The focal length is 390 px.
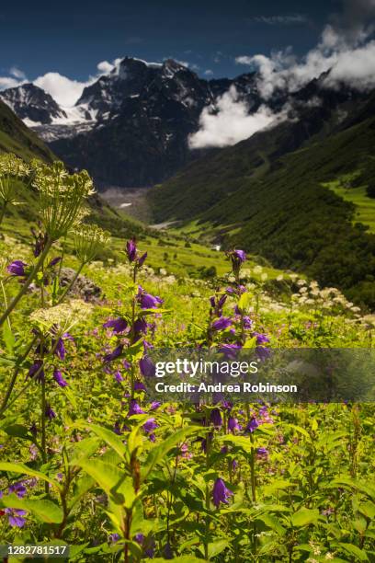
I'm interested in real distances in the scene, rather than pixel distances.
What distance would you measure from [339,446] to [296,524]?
316 centimetres

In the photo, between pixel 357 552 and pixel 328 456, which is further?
pixel 328 456

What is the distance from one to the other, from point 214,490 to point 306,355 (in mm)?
7726

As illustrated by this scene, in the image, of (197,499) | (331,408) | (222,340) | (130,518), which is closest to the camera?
(130,518)

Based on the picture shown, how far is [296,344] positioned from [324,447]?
670 centimetres

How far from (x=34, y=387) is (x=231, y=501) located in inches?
201

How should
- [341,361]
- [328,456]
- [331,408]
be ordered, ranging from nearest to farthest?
[328,456], [331,408], [341,361]

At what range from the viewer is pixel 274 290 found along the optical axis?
19.7 m

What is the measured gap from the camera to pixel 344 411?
790cm

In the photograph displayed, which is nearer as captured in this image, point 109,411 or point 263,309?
point 109,411

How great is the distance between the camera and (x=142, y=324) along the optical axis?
4.09 metres

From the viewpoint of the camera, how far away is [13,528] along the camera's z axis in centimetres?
410

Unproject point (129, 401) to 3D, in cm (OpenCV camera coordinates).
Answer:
(-64, 132, 430)

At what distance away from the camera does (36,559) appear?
1.97m

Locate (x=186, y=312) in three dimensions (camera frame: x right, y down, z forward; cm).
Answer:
(-5, 108, 1372)

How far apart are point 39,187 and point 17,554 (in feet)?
6.86

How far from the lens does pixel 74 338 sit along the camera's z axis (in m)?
10.5

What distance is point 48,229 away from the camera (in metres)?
2.31

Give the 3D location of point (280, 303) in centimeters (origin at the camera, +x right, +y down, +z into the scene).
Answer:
(368, 85, 1545)

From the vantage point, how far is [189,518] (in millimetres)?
4574

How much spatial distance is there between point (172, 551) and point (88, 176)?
313 cm

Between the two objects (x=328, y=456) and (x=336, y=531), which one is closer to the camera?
(x=336, y=531)

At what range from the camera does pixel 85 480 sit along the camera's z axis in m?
2.14
